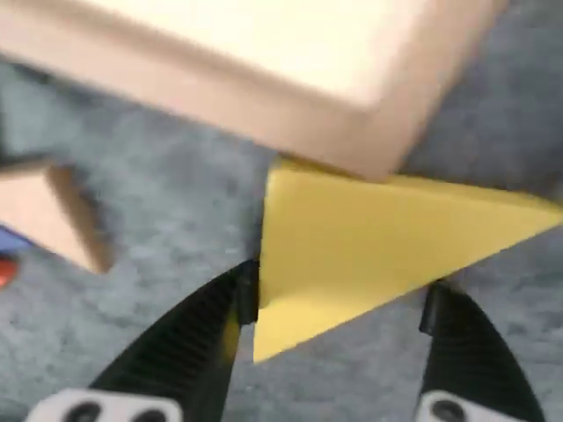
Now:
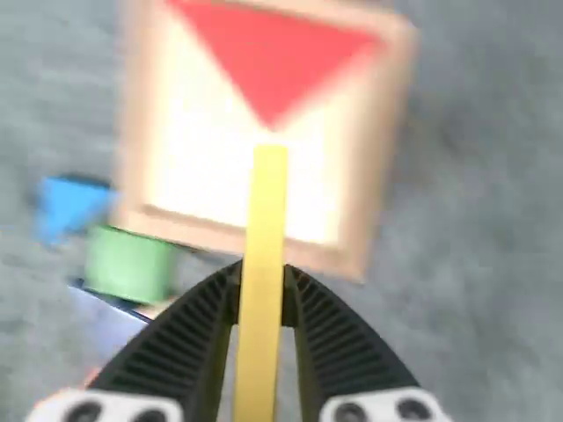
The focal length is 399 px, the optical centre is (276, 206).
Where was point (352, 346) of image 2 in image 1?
on the gripper
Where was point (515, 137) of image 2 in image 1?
out of view
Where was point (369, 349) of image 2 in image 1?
on the gripper
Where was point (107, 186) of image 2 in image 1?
out of view
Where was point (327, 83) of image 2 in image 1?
out of view
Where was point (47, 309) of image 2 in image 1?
out of view
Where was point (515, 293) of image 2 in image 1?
out of view
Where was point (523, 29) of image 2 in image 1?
out of view
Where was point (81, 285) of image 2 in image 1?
out of view
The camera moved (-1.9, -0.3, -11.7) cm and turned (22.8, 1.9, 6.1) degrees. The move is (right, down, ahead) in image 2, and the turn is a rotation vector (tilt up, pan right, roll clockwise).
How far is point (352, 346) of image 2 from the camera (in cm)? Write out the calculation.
Same point in image 1: it moves with the camera, so can't triangulate
Depth ≈ 9.2 cm
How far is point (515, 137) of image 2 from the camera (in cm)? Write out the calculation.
Same point in image 1: out of view, so can't triangulate
Depth ≈ 18.9 cm
